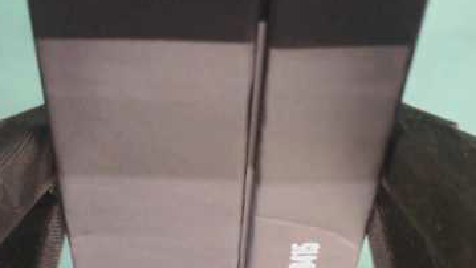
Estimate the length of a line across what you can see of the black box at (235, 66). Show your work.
Real size ≈ 4.6 cm
Edges: (40, 66), (409, 66)
Apparent size = 409 - 40 = 369 px
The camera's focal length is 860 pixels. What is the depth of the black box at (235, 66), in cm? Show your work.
Distance from the camera = focal length · real size / apparent size = 860 · 4.6 / 369 = 10.7 cm
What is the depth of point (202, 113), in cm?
11.4
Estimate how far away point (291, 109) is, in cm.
11.4
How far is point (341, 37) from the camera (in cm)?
10.4
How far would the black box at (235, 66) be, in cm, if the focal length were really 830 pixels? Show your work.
Distance from the camera = focal length · real size / apparent size = 830 · 4.6 / 369 = 10.3 cm
